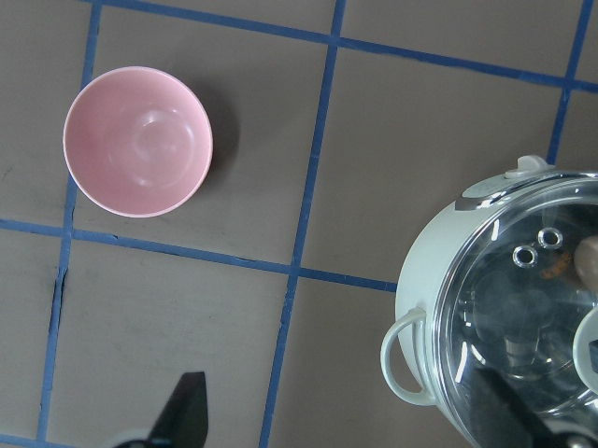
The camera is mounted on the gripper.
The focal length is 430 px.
farther one between the surface at (120,409) and the surface at (449,220) - The surface at (120,409).
the pink bowl at (138,140) camera distance - 0.43 m.
the surface at (449,220) to the pink bowl at (138,140) dist - 0.31 m.
distance camera to the surface at (547,400) - 0.40 m.
est. distance the surface at (544,58) to the surface at (120,409) - 0.58 m.
the surface at (500,365) depth (from camera) - 0.41 m.
the surface at (544,58) observed depth - 0.44 m.
3D distance between the surface at (547,400) and the surface at (162,153) - 0.44 m.
